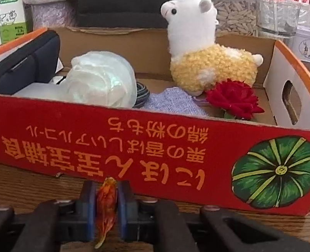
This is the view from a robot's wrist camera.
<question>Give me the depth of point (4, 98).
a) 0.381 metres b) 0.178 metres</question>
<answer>b</answer>
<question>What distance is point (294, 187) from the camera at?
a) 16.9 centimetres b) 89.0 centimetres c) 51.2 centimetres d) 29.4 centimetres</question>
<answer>a</answer>
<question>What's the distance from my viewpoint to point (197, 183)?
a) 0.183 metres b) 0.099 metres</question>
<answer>a</answer>
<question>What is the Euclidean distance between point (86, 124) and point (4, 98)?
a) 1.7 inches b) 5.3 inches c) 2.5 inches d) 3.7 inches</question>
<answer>c</answer>
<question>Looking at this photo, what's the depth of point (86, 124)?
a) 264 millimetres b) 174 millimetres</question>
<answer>b</answer>
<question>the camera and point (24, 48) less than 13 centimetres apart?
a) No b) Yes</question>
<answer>a</answer>
